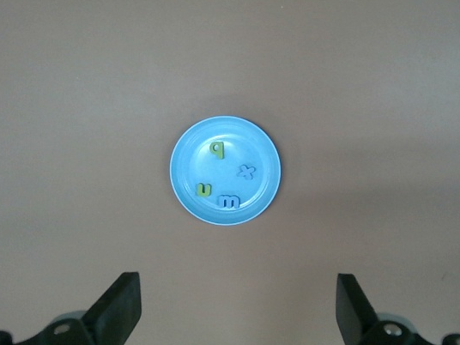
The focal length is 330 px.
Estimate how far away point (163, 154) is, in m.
0.620
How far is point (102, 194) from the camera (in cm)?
63.0
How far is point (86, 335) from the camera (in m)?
0.102
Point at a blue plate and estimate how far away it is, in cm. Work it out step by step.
Position in the image: (225, 160)
Endpoints: (170, 170), (280, 170)
Size in the image = 280 - 170 = 110 px
Actual size ≈ 19.9 cm
Distance from the camera = focal length × actual size / size in the image = 330 × 19.9 / 110 = 59.7 cm
